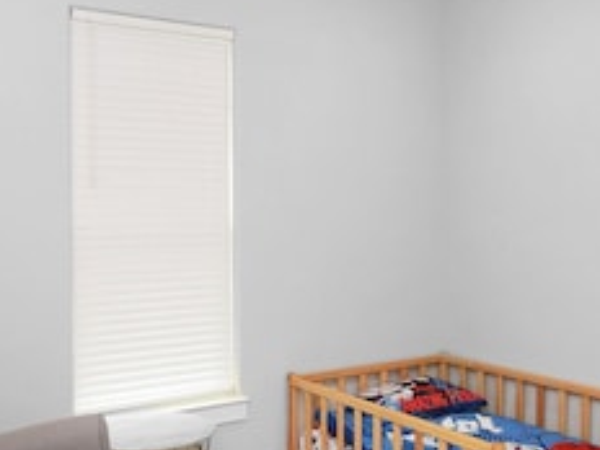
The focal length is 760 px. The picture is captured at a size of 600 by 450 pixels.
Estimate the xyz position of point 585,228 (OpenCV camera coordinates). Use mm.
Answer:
(1319, 23, 3490)

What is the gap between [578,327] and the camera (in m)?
3.51

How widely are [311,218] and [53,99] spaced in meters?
1.33

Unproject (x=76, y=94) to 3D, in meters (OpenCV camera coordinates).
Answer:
(-0.91, -0.53, 3.15)

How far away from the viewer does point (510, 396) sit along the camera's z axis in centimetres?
381

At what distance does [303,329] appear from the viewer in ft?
12.2

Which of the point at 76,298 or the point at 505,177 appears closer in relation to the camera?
the point at 76,298

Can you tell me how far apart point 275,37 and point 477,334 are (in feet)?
6.09

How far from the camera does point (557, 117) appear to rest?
363 cm

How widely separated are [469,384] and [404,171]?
3.93 ft

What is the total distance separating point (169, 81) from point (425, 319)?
1875 millimetres

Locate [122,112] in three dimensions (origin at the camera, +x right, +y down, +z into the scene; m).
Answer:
(-0.75, -0.47, 3.24)

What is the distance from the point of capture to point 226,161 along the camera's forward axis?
350 centimetres

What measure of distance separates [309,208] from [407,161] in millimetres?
686

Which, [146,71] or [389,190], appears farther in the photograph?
[389,190]

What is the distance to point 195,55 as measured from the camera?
3.43 m

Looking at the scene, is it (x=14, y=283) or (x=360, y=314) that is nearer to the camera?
(x=14, y=283)

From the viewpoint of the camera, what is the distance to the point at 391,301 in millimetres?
4011

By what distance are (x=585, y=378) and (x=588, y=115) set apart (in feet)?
3.99

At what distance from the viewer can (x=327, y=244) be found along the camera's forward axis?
3.79 meters

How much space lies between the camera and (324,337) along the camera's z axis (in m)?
3.79
